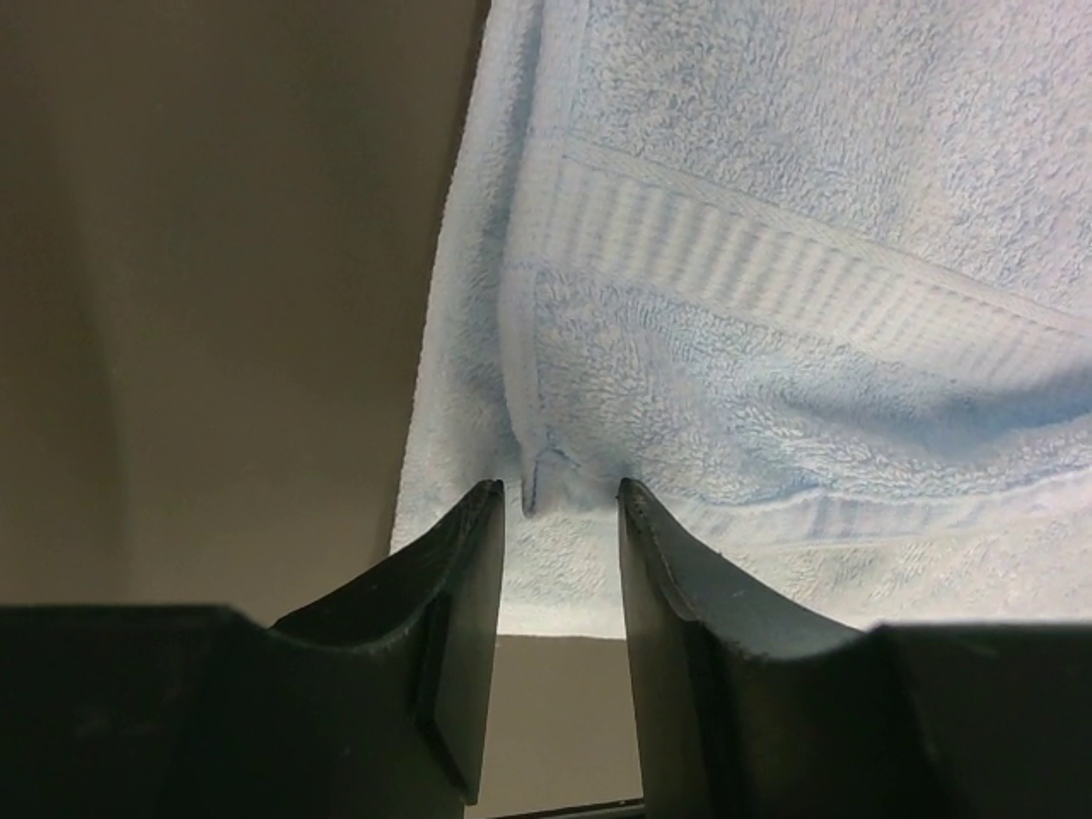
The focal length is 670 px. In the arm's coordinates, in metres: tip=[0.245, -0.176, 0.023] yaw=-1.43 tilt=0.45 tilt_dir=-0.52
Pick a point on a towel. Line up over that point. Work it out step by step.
Towel: pixel (763, 255)
Spot straight below the gripper: (547, 471)
Error right in the picture ≈ 0.046 m
Error up in the picture ≈ 0.049 m
Picture right, in the arm's axes = (cos(yaw), sin(yaw)) = (cos(-1.43), sin(-1.43)) = (0.140, -0.990)
Picture up, in the arm's axes = (-sin(yaw), cos(yaw)) = (0.990, 0.140)
Move = error right · picture right + error up · picture up = 0.046 · (0.140, -0.990) + 0.049 · (0.990, 0.140) = (0.055, -0.039) m
Target = tip + move = (0.245, -0.176) + (0.055, -0.039) = (0.300, -0.215) m
Length of the move = √(0.055² + (-0.039)²) = 0.067 m
Lined up to begin with (within 0.02 m)? 0.067 ≥ 0.02, so no
